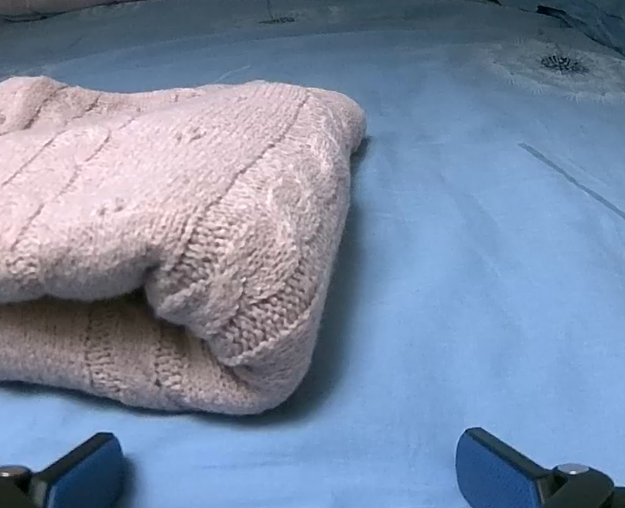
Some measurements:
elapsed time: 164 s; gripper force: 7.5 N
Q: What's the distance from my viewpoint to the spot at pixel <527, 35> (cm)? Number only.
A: 62.0
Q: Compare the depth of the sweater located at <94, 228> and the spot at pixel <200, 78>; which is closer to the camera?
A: sweater located at <94, 228>
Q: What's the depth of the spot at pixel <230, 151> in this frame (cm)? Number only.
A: 17.3
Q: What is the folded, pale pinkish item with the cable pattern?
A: It looks like a folded knitted sweater.
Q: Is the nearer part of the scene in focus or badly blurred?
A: Mostly in focus
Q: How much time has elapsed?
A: The elapsed time is 164 s.
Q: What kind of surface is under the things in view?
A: A blue fabric sheet with a printed pattern
